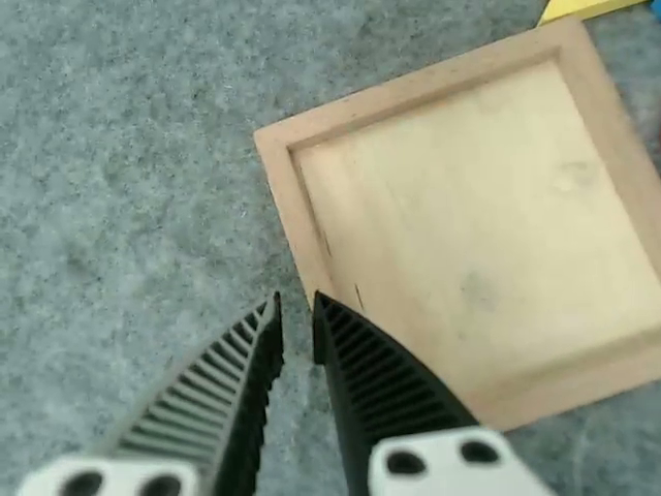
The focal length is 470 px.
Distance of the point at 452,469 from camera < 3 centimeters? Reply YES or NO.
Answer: NO
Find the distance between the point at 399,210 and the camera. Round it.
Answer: 16 centimeters
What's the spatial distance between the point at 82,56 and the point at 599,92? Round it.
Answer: 20 centimeters
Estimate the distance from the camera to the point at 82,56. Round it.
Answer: 19 centimeters
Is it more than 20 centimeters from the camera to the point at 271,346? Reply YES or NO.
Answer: NO
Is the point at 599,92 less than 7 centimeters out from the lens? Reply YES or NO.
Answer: NO
